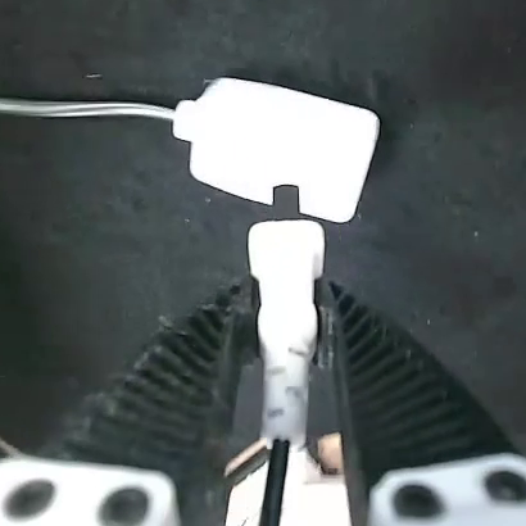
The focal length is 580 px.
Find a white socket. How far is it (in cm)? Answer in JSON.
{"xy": [280, 150], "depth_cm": 16.1}
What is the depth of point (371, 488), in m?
0.077
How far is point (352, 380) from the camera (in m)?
0.099
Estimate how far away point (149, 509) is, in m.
0.073
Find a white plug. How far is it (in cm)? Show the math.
Position in the image: (286, 253)
Edge pixels: (286, 221), (286, 438)
Size in the image = 438 − 221 = 217 px
Actual size ≈ 4.4 cm
Depth = focal length × actual size / size in the image = 580 × 4.4 / 217 = 11.8 cm
